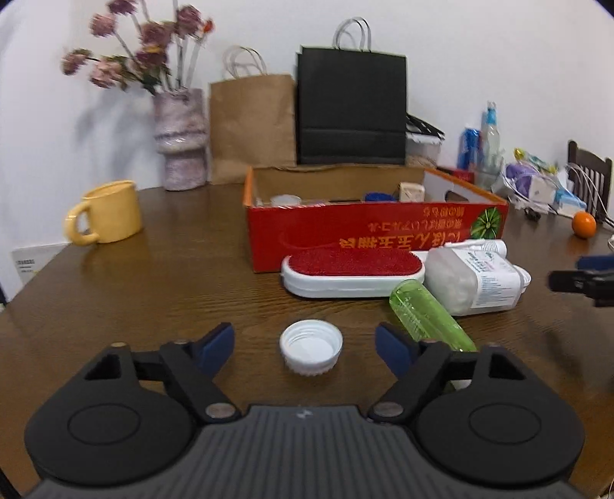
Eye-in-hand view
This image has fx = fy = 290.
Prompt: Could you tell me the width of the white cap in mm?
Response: 41 mm

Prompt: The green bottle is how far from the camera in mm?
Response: 188 mm

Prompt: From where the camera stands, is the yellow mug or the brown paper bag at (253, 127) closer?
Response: the yellow mug

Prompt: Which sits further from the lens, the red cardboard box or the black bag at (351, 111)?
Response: the black bag

